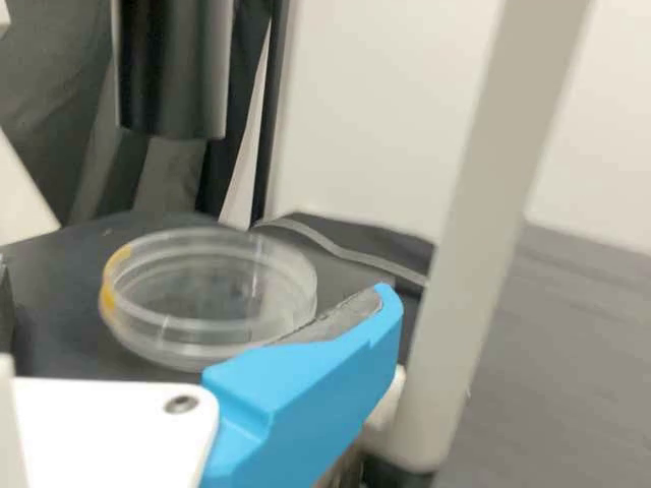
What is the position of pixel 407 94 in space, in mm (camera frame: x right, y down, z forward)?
(158, -286, 881)

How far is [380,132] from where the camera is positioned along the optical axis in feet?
3.024

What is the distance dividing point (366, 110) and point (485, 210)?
2.708ft

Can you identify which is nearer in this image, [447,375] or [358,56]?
[447,375]

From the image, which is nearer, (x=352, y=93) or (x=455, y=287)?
(x=455, y=287)

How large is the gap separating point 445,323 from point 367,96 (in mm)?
824

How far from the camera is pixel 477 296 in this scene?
148mm

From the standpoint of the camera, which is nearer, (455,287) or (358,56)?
(455,287)

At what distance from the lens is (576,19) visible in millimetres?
116

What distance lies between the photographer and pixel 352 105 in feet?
3.058

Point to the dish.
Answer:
(209, 290)

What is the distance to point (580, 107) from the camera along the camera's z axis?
78.0cm

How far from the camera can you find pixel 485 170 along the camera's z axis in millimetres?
135

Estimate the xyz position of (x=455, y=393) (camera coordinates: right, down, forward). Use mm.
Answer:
(46, 53, 161)

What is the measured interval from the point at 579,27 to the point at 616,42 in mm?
785

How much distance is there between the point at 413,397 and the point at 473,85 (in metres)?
0.782

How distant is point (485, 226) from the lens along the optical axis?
0.460 feet

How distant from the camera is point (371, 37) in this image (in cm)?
88.0
